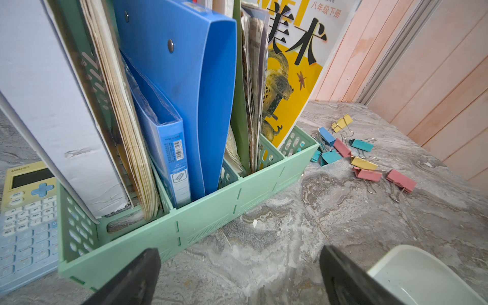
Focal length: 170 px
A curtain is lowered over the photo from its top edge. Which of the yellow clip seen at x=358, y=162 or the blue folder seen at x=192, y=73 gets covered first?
The blue folder
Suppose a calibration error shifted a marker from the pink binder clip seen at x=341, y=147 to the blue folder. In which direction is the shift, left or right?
Left
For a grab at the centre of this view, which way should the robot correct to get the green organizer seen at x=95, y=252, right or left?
Left
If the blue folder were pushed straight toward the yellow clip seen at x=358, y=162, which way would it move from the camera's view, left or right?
Right
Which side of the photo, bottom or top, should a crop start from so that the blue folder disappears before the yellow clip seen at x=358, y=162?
Top
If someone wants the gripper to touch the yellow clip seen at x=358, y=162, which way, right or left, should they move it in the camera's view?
Right
